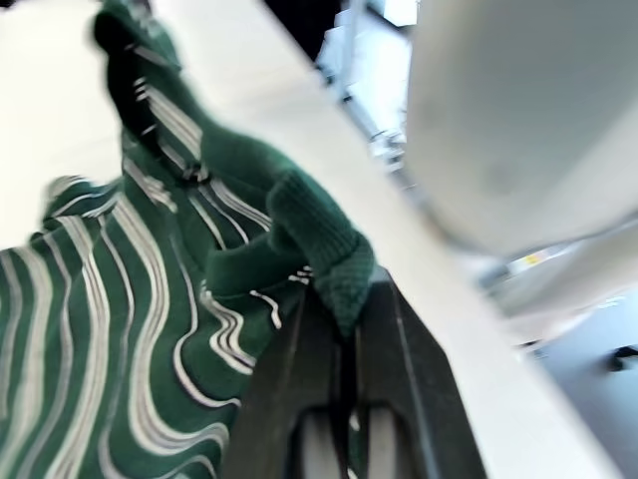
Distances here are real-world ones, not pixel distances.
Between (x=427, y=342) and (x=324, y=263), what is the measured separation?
0.087 feet

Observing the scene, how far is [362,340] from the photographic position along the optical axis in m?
0.060

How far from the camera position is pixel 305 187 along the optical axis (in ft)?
0.229

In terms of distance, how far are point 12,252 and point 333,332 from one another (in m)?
0.282

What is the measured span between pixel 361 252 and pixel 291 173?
0.024 metres

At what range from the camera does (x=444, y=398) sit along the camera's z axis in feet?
0.182

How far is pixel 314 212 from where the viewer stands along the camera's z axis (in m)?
0.068

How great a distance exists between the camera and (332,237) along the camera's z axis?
0.067 metres

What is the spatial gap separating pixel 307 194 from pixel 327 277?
2.0 centimetres

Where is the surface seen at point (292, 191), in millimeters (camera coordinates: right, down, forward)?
(-8, -15, 68)

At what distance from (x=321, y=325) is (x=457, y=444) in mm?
31

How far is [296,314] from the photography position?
0.215 ft

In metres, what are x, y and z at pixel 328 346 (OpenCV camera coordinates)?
(0.000, 0.018, 0.060)

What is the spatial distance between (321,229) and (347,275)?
0.039 feet

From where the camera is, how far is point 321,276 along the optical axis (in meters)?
0.066

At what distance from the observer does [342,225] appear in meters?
0.069

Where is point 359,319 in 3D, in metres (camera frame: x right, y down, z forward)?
(0.007, 0.013, 0.064)

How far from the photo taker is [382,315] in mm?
63
